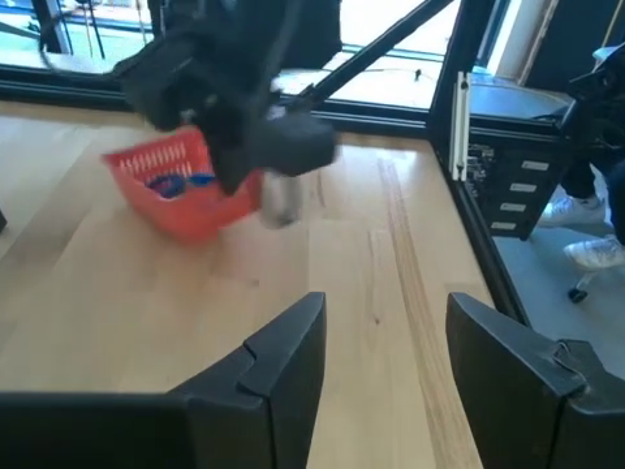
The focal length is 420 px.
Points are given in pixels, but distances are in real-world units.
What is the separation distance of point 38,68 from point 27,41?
228.6 cm

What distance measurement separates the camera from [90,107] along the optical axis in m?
0.638

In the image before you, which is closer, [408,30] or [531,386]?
[531,386]

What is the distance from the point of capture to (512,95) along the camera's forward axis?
294.8 centimetres

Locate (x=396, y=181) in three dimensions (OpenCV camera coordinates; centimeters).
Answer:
(11.6, -7.2, 57.4)

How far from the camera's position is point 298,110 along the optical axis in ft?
2.114

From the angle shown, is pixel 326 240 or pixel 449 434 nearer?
pixel 449 434

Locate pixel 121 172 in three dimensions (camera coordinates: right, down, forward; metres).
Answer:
(-0.189, -0.061, 0.436)

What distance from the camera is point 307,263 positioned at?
443 millimetres

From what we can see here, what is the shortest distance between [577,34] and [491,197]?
2965mm

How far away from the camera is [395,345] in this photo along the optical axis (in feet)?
1.235

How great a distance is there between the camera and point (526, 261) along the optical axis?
5.578ft

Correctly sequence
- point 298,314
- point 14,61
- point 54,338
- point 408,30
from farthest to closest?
point 14,61 → point 408,30 → point 54,338 → point 298,314

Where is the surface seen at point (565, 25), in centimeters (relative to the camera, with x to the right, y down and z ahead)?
(179.3, -148.1, 283.5)

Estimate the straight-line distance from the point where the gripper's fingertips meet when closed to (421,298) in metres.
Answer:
0.328

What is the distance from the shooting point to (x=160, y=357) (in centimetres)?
35.2

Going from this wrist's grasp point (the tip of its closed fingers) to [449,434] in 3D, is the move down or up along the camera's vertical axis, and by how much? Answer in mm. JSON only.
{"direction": "down", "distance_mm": 137}

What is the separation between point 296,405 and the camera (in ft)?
0.236

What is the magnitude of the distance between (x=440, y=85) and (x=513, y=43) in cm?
301.2

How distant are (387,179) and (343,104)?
0.173m

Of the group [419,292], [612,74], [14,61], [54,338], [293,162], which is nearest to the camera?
[293,162]

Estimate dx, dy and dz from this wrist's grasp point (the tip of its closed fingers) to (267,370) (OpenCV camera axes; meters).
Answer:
(-0.026, 0.001, -0.043)

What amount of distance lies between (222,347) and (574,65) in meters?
3.550

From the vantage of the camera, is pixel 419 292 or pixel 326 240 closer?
pixel 419 292

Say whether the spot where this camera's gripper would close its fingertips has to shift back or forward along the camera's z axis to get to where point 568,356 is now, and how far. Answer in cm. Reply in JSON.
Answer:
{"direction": "back", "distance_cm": 4.0}

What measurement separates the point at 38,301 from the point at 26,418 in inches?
16.06

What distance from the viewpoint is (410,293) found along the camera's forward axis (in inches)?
16.67
